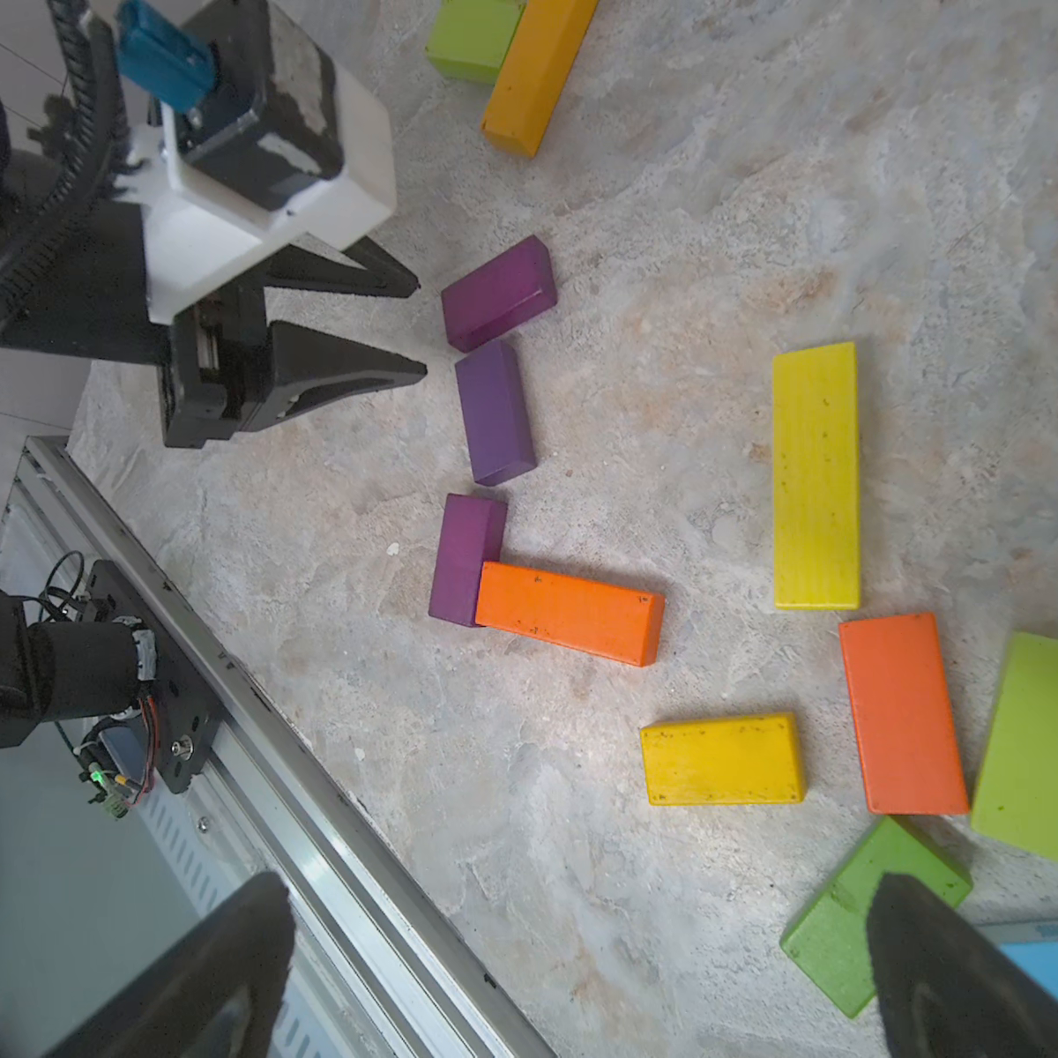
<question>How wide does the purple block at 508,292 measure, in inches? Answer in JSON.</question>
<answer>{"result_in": 1.4}</answer>
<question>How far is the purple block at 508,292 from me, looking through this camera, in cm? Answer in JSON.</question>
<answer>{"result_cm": 29.6}</answer>
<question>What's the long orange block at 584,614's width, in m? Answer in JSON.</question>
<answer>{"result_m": 0.029}</answer>
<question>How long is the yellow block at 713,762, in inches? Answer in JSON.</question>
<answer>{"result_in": 2.4}</answer>
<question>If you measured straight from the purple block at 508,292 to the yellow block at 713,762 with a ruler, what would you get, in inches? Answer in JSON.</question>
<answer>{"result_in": 8.9}</answer>
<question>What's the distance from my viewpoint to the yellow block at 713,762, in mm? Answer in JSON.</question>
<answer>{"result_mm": 230}</answer>
